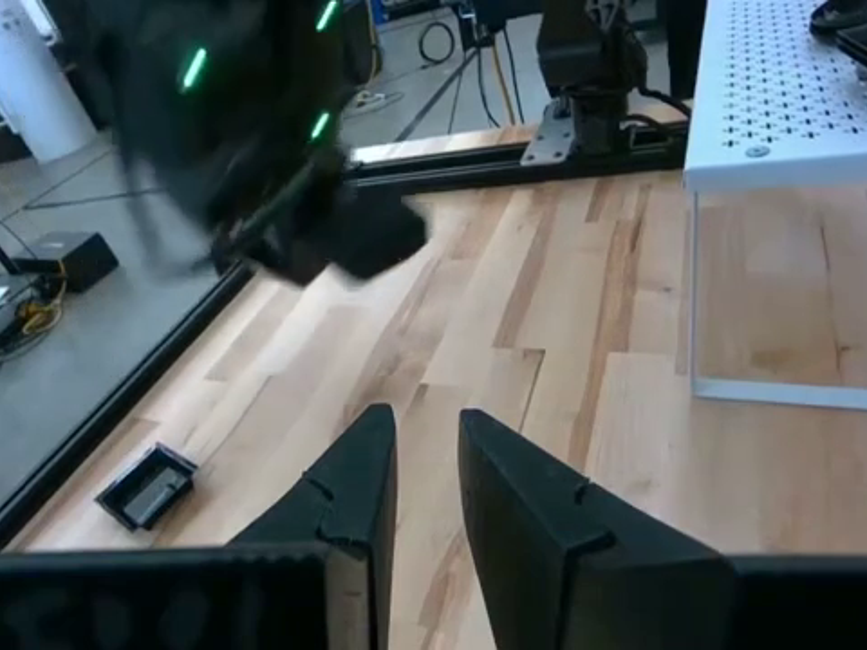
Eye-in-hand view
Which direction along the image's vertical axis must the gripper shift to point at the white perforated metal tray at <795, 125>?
up
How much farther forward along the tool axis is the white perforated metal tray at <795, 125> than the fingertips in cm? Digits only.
20.0
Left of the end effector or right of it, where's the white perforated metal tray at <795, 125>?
right
